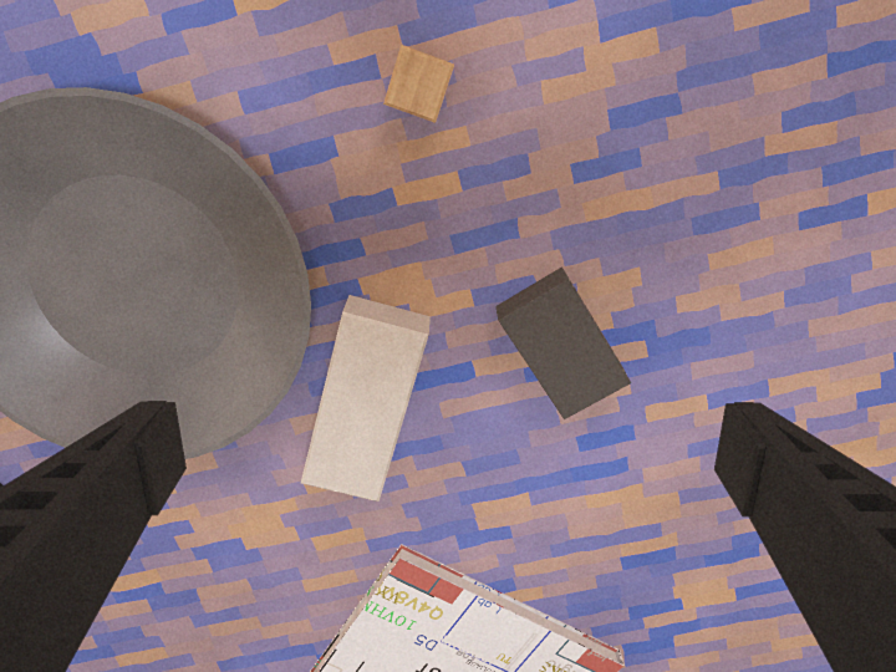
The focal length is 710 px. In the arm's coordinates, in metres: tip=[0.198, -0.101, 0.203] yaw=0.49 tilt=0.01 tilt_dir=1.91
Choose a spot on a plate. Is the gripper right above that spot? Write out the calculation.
Plate: pixel (140, 271)
Spot straight below the gripper: (449, 201)
Offset right in the image ≈ -0.140 m
Offset up in the image ≈ -0.031 m
Image right, in the arm's axes = (cos(yaw), sin(yaw)) = (cos(0.49), sin(0.49)) = (0.882, 0.471)
Image up, in the arm's axes = (-sin(yaw), cos(yaw)) = (-0.471, 0.882)
Move = offset right * image right + offset up * image up = -0.140 * (0.882, 0.471) + (-0.031) * (-0.471, 0.882) = (-0.109, -0.093) m
Goal = tip + move = (0.198, -0.101) + (-0.109, -0.093) = (0.089, -0.194) m
Distance to move = sqrt((-0.109)^2 + (-0.093)^2) = 0.143 m
Lined up (within 0.02 m)? 0.143 >= 0.02, so no
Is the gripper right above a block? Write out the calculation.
Block: pixel (418, 84)
Spot straight below the gripper: (449, 201)
Offset right in the image ≈ -0.012 m
Offset up in the image ≈ 0.050 m
Image right, in the arm's axes = (cos(yaw), sin(yaw)) = (cos(0.49), sin(0.49)) = (0.882, 0.471)
Image up, in the arm's axes = (-sin(yaw), cos(yaw)) = (-0.471, 0.882)
Move = offset right * image right + offset up * image up = -0.012 * (0.882, 0.471) + 0.050 * (-0.471, 0.882) = (-0.034, 0.038) m
Goal = tip + move = (0.198, -0.101) + (-0.034, 0.038) = (0.164, -0.063) m
Distance to move = sqrt((-0.034)^2 + 0.038^2) = 0.051 m
Lined up (within 0.02 m)? 0.051 >= 0.02, so no
